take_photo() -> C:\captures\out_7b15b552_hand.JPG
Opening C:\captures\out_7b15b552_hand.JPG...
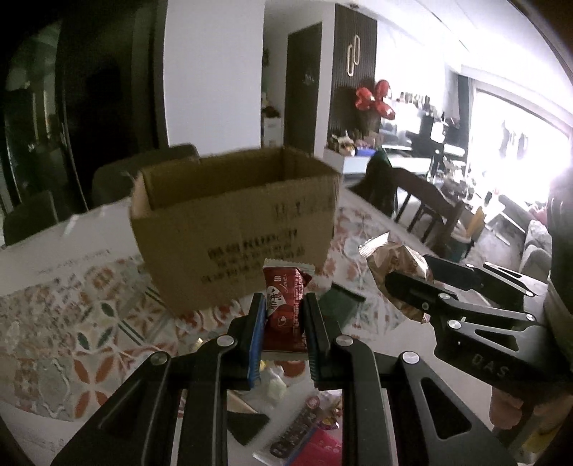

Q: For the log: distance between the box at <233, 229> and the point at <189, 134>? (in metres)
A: 1.22 m
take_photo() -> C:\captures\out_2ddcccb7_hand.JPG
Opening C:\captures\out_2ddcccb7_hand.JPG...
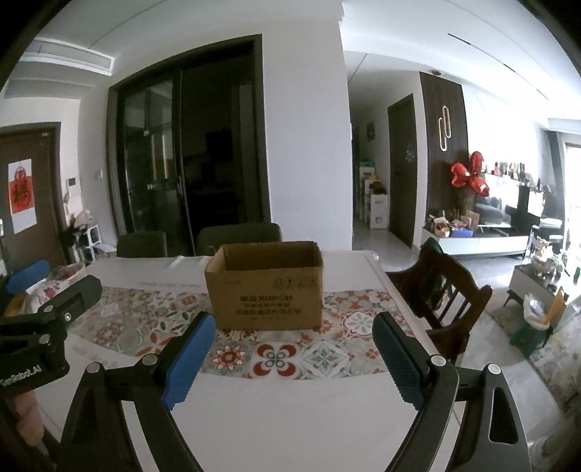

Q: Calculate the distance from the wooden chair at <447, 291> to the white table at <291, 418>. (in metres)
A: 0.60 m
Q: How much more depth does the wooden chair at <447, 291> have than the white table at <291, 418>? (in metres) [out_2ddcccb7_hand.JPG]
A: 0.32 m
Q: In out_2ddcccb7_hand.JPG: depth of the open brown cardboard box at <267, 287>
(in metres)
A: 0.41 m
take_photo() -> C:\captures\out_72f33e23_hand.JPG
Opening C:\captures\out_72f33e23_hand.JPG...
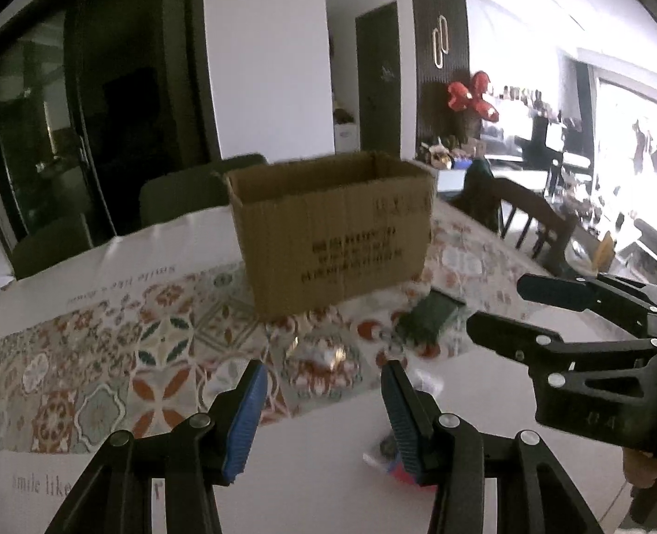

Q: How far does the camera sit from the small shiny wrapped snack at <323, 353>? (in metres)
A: 0.28 m
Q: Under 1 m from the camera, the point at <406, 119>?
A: Nope
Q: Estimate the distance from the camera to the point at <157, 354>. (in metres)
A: 0.29 m
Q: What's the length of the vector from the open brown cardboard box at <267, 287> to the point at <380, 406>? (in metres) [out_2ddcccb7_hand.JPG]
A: 0.29 m
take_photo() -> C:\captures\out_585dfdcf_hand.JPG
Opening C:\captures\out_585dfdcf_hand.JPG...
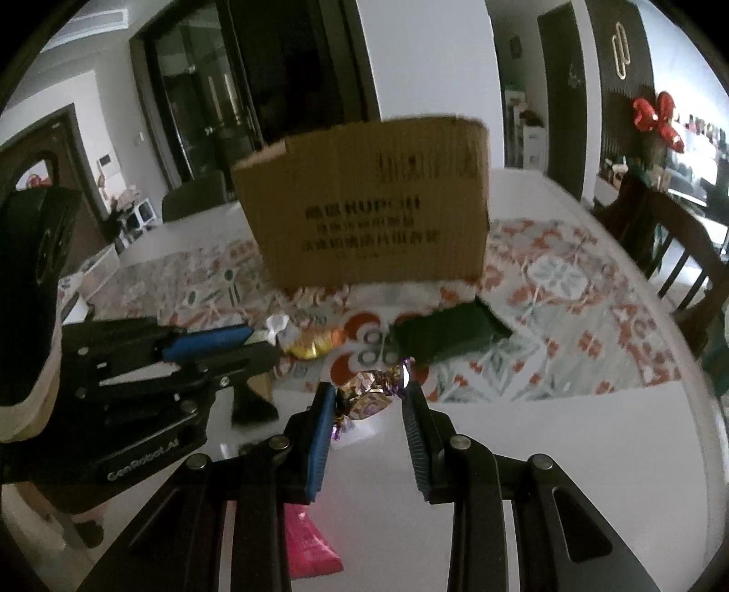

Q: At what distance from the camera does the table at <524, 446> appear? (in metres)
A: 0.14 m
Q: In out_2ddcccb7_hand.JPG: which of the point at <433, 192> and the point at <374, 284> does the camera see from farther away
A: The point at <433, 192>
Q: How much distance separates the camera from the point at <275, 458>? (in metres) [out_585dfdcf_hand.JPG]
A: 0.07 m
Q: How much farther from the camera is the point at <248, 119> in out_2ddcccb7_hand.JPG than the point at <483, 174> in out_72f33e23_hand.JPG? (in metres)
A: 0.82 m
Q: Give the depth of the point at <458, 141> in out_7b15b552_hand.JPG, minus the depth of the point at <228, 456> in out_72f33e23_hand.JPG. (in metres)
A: 2.66 m
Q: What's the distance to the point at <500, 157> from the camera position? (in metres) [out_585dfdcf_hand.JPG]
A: 1.14 m
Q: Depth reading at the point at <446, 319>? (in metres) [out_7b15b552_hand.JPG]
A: 0.09 m
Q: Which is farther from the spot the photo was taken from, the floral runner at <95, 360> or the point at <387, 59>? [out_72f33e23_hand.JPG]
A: The point at <387, 59>
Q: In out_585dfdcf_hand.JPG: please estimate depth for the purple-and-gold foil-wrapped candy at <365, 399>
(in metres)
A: 0.11 m
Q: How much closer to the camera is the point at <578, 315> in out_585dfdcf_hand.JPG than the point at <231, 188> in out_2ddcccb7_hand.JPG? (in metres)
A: 1.49 m
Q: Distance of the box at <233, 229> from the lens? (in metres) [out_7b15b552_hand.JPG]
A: 0.21 m
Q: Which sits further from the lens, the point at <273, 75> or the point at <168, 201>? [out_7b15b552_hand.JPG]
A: The point at <273, 75>
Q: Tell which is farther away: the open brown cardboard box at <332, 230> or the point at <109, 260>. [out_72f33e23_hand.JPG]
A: The point at <109, 260>
